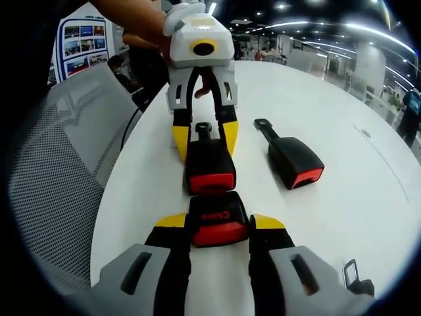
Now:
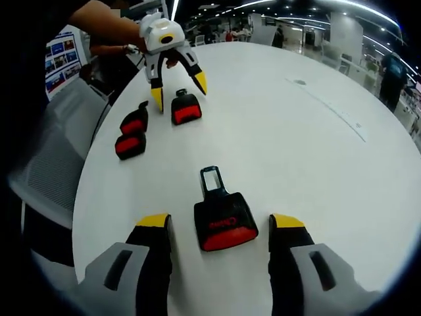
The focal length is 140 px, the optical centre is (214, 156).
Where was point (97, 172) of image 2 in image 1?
hidden
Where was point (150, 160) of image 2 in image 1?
hidden
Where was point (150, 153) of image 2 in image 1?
hidden
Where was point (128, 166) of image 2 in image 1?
[223, 265]
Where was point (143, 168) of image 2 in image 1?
hidden
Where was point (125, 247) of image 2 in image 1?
on the gripper
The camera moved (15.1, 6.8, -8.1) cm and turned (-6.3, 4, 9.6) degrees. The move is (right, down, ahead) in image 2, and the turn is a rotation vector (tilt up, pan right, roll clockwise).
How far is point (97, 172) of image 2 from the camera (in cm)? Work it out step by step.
Match in image 1: hidden, so can't triangulate
Depth: about 19.0 cm
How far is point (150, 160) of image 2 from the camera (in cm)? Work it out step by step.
Match in image 1: hidden, so can't triangulate
Depth: about 18.9 cm
